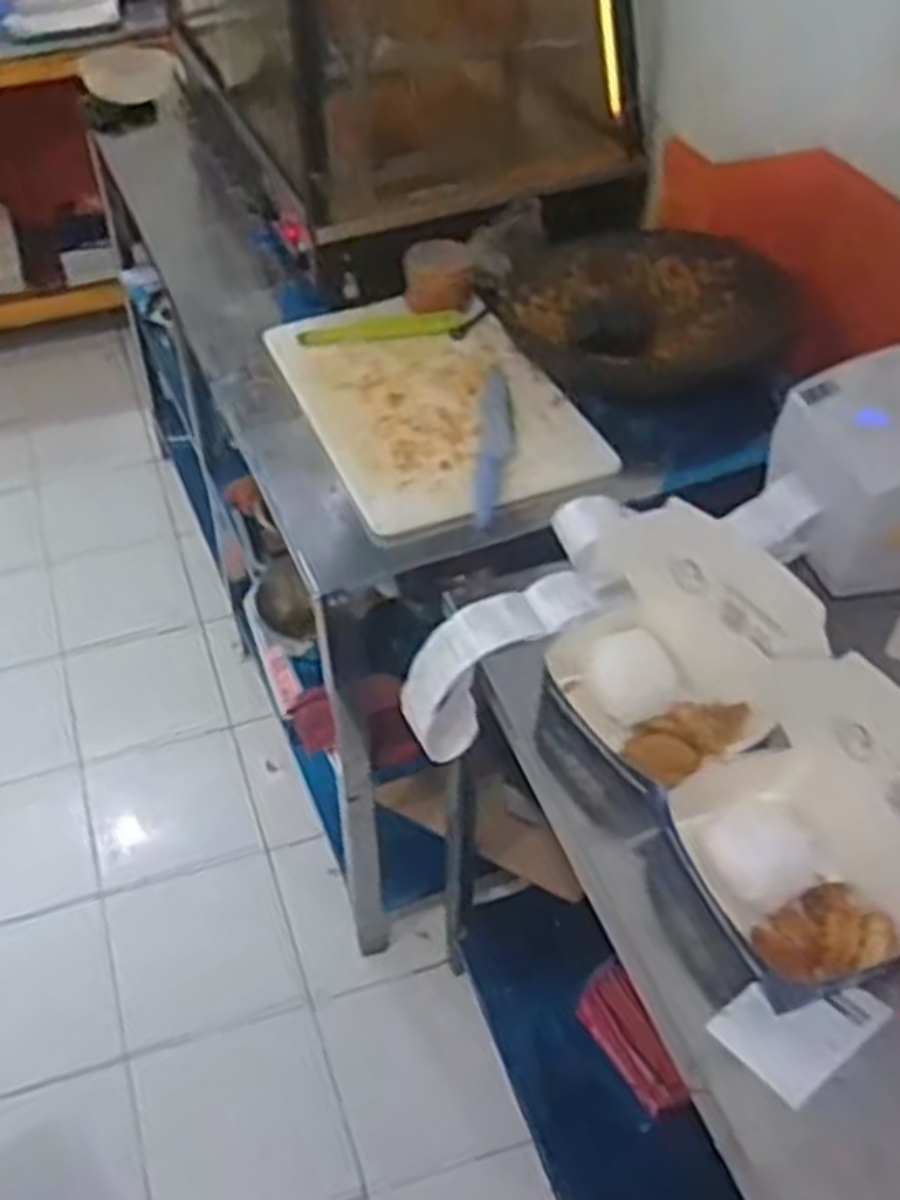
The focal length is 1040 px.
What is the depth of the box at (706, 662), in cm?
89.1
